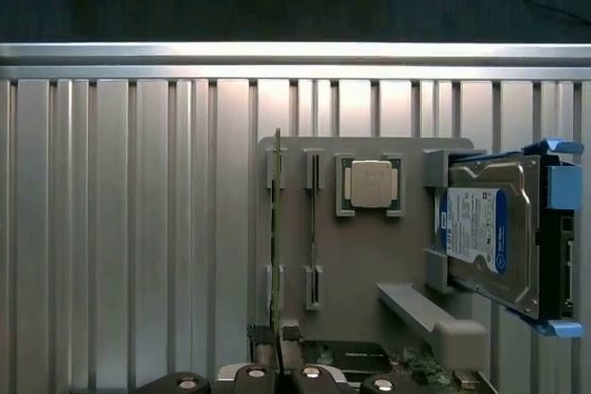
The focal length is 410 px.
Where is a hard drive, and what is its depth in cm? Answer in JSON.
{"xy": [508, 205], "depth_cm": 27.4}
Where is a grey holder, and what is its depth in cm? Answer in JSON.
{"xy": [459, 341], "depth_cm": 25.8}
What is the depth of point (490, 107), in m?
0.40
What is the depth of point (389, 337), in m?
0.39
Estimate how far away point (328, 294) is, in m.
0.40
